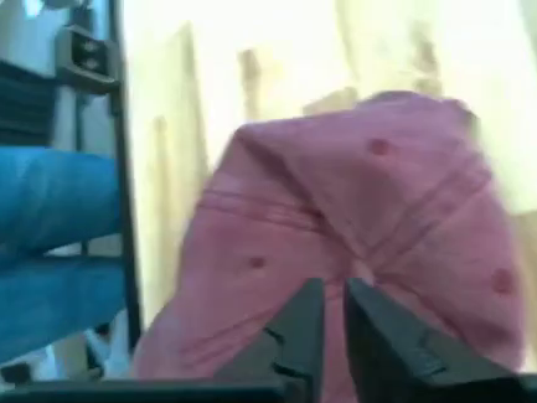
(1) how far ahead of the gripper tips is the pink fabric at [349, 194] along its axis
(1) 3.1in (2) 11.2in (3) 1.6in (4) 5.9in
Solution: 1
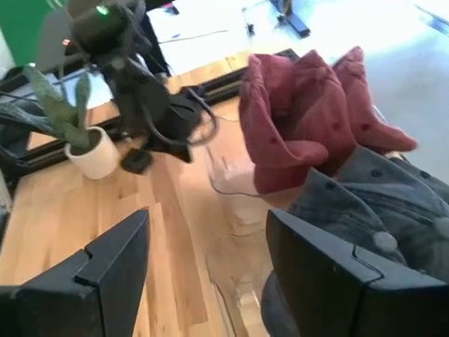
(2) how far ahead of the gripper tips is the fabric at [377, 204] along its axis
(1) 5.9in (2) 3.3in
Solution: 1
